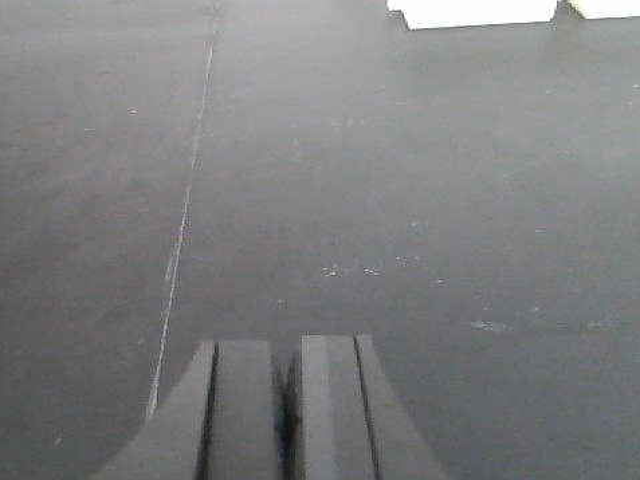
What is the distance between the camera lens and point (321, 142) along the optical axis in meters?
0.45

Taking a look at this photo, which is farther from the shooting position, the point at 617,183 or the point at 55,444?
the point at 617,183

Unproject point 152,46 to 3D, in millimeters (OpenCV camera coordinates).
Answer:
(-151, -175, 588)

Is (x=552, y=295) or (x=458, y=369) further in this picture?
(x=552, y=295)

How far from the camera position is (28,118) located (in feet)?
1.57

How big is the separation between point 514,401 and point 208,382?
20.6 centimetres

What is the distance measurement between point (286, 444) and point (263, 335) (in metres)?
0.22

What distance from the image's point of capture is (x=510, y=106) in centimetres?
48.2

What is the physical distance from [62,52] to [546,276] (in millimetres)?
458

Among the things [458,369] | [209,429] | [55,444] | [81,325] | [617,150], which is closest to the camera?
[209,429]

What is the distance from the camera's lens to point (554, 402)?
27.8cm

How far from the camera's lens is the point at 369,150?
0.44 meters

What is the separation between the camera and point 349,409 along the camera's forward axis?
9.5 centimetres

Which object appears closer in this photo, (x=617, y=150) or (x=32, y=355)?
(x=32, y=355)

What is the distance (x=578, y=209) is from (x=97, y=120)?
0.33 meters

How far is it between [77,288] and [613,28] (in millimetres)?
502

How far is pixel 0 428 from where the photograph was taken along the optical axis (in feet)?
0.88

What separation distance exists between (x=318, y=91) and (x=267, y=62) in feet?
0.24

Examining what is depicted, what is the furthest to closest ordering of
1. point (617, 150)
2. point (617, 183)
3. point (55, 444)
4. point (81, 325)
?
point (617, 150), point (617, 183), point (81, 325), point (55, 444)

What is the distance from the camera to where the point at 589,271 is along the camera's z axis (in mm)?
340

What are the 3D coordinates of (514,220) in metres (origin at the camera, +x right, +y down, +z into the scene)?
(0.107, -0.011, 0.374)

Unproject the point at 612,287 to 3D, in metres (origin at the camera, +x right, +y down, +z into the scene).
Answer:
(0.140, 0.023, 0.330)

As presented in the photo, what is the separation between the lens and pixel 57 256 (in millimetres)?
353
